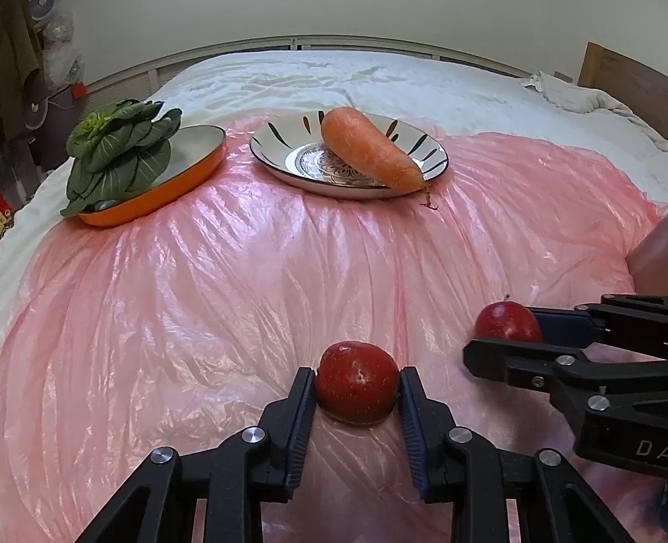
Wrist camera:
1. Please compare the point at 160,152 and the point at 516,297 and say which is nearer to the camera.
The point at 516,297 sits closer.
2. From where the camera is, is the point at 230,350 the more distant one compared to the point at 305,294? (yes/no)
No.
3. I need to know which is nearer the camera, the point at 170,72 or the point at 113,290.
The point at 113,290 is closer to the camera.
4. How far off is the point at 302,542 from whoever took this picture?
The camera is 7.7 cm from the point at 302,542.
